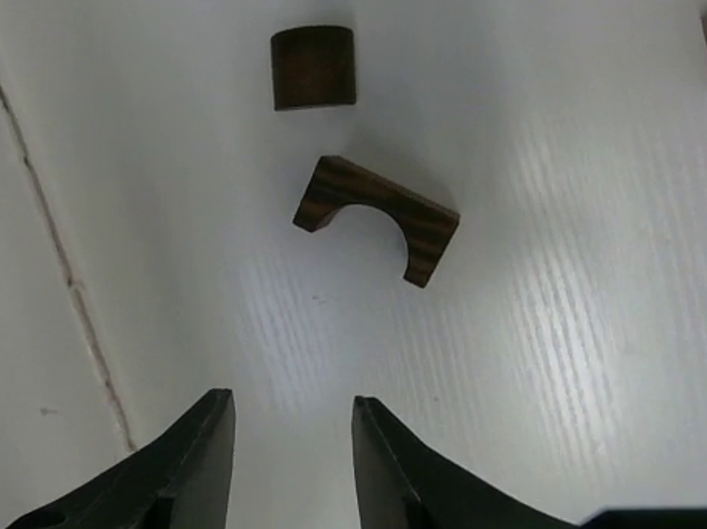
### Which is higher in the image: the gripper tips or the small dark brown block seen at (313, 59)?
the small dark brown block seen at (313, 59)

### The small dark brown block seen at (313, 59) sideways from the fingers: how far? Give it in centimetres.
1.0 to the right

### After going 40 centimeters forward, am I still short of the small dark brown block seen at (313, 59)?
no

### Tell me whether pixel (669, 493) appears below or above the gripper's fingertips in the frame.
below

